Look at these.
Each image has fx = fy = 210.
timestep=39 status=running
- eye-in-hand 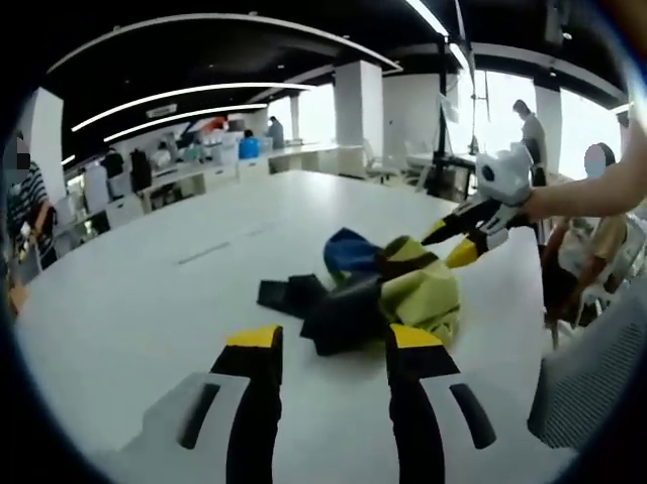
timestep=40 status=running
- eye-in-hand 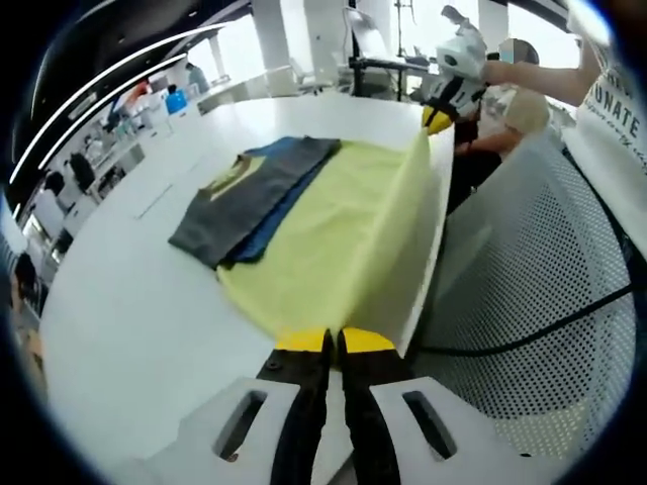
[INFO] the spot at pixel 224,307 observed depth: 0.212 meters
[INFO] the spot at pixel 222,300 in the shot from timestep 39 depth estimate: 0.274 meters
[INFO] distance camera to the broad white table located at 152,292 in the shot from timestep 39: 0.271 meters
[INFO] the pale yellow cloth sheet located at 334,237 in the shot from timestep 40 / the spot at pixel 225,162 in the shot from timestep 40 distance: 0.351 meters
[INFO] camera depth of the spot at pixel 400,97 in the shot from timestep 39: 3.667 meters
